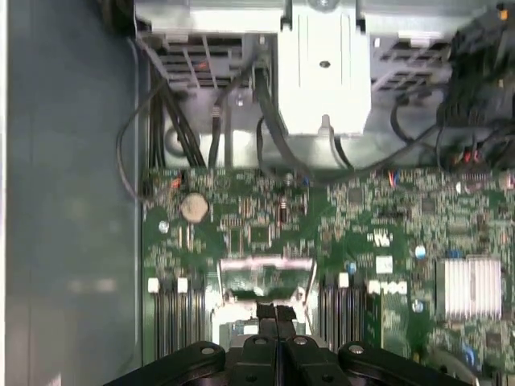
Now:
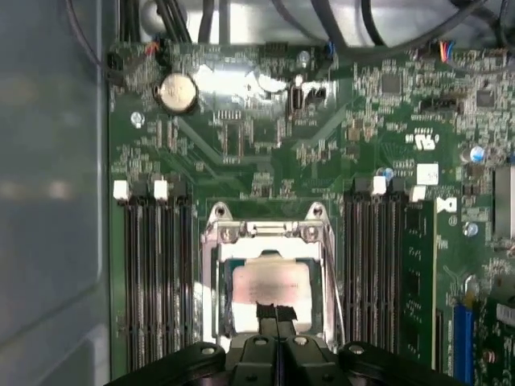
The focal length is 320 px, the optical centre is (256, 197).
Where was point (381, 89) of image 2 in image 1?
[347, 200]
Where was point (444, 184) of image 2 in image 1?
[397, 272]
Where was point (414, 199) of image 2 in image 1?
[370, 290]
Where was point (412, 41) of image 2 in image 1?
[370, 167]
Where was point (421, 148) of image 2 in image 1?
[379, 244]
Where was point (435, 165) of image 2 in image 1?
[390, 257]
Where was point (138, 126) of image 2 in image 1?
[164, 232]
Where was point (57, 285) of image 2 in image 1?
[112, 365]
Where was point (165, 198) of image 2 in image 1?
[185, 291]
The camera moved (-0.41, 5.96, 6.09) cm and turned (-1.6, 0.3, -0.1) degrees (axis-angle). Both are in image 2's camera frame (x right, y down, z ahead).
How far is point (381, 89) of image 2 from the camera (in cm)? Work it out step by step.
Same point in image 1: (347, 200)
Lens distortion: small
With the camera's turn undone = (347, 200) rotated by (1.6, -0.3, 0.1) degrees = (345, 191)
Disparity in y = 191 - 89 = 102 px
Pixels from centre = 191 - 197 = -6 px
Depth = (focal length * move down - pixels from centre * move ahead) / disparity = (320 * 5.96 - (-6) * 6.09) / 102 = (1907.2 - (-36.54)) / 102 = 1943.74 / 102 = 19.1 cm
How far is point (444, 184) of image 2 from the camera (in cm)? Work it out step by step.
Same point in image 1: (397, 272)
Lens distortion: small
With the camera's turn undone = (397, 272) rotated by (1.6, -0.3, 0.1) degrees = (394, 263)
Disparity in y = 263 - 184 = 79 px
Pixels from centre = 263 - 197 = 66 px
Depth = (focal length * move down - pixels from centre * move ahead) / disparity = (320 * 5.96 - 66 * 6.09) / 79 = (1907.2 - 401.94) / 79 = 1505.26 / 79 = 19.1 cm
